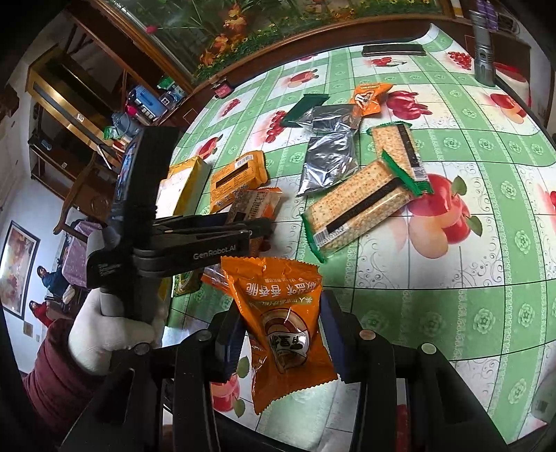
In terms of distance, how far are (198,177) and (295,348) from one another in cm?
32.5

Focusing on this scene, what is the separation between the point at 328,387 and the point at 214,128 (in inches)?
21.96

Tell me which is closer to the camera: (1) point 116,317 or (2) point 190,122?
(1) point 116,317

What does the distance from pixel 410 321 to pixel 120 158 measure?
7.850 ft

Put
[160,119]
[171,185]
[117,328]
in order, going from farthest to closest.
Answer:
[160,119], [171,185], [117,328]

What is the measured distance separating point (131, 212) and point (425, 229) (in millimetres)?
223

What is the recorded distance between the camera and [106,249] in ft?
0.316

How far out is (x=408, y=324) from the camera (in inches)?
5.05

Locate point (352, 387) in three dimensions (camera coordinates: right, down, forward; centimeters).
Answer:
(5.7, 12.4, 12.4)

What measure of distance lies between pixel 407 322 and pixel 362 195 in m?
0.109

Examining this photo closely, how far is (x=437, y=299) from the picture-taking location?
12.5 cm

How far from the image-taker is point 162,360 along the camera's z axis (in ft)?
0.199

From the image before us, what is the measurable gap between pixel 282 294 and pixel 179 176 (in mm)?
404

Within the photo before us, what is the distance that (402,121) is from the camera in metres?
0.202

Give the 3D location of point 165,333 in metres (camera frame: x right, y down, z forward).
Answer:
(-0.159, 0.148, 0.243)

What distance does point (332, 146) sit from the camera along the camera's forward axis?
22.2 centimetres

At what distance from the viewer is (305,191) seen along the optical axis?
224mm

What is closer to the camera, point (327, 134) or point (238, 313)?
point (238, 313)

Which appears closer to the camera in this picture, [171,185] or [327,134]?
[327,134]

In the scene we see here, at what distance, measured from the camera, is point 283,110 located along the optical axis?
36.2 centimetres

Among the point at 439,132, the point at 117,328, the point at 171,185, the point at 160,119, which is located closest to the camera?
the point at 117,328

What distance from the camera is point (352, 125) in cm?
22.8

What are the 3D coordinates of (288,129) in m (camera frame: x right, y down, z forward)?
(0.016, -0.154, 0.319)
